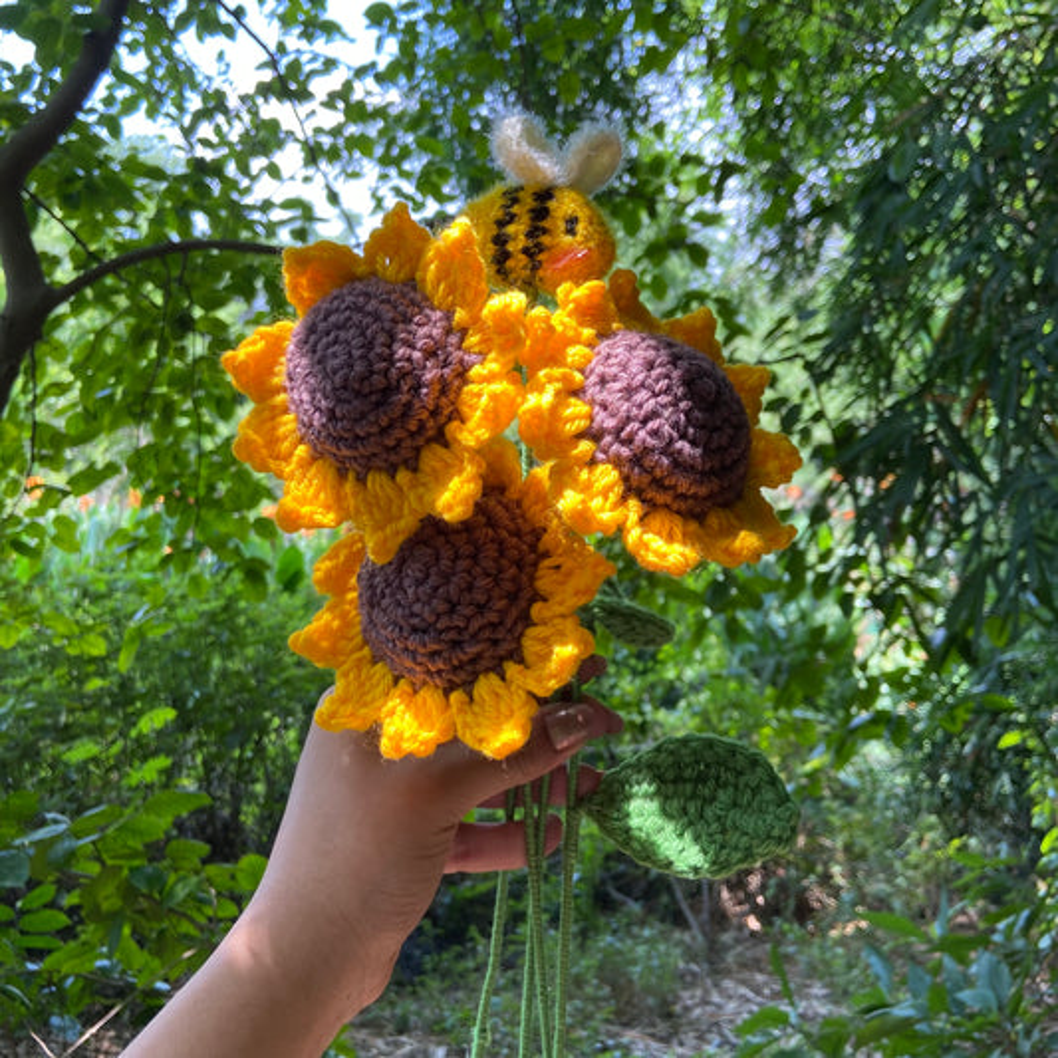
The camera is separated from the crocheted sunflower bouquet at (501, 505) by 58.2 centimetres.
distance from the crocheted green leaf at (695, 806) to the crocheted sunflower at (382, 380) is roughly 20.4 centimetres
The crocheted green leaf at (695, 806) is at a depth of 61.0 centimetres.
